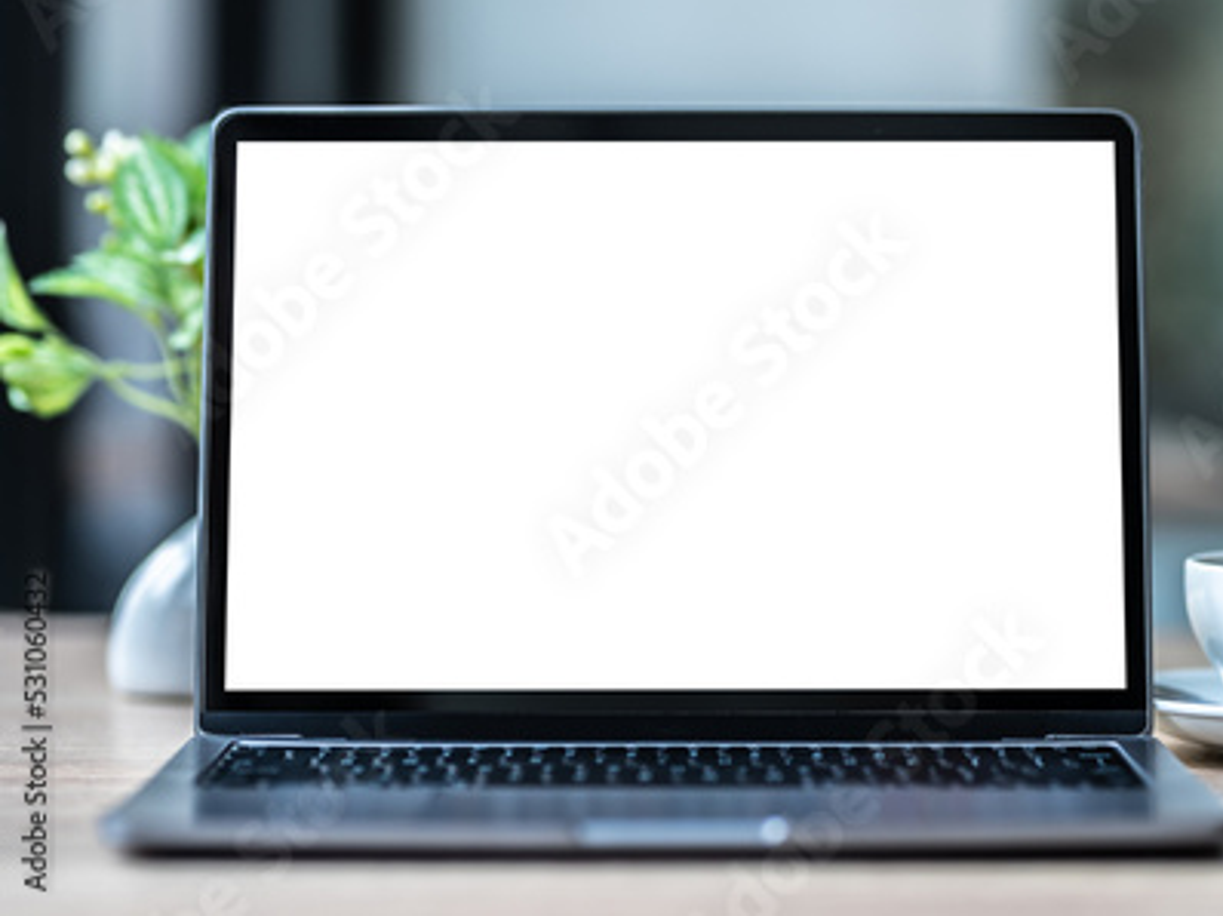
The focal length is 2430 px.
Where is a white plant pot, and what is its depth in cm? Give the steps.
Location: (158, 622)
Endpoints: (139, 693), (188, 521)
Size in pixels = √((188 - 139)² + (693 - 521)²) = 179 px
True size ≈ 6.9 cm
Distance = focal length · true size / size in pixels = 2430 · 6.9 / 179 = 93.7 cm
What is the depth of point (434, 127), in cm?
81.6
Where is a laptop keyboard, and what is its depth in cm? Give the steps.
Location: (665, 763)
Endpoints: (213, 763), (1135, 773)
Size in pixels = √((1135 - 213)² + (773 - 763)²) = 922 px
True size ≈ 28.0 cm
Distance = focal length · true size / size in pixels = 2430 · 28.0 / 922 = 73.8 cm
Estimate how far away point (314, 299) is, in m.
0.806
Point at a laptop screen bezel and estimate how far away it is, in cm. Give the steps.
Location: (659, 708)
Endpoints: (207, 441), (1138, 496)
Size in pixels = √((1138 - 207)² + (496 - 441)²) = 933 px
True size ≈ 30.1 cm
Distance = focal length · true size / size in pixels = 2430 · 30.1 / 933 = 78.4 cm
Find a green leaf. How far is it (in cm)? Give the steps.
Location: (106, 281)
Endpoints: (35, 278), (158, 287)
Size in pixels = √((158 - 35)² + (287 - 278)²) = 123 px
True size ≈ 4.7 cm
Distance = focal length · true size / size in pixels = 2430 · 4.7 / 123 = 92.9 cm
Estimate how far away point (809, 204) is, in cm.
81.5
